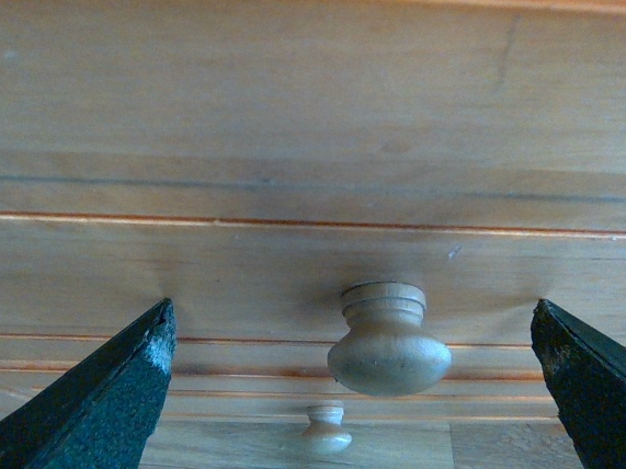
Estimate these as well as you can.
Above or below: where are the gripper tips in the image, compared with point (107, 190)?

below

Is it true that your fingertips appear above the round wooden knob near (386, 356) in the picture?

yes

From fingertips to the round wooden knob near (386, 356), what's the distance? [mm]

21 millimetres

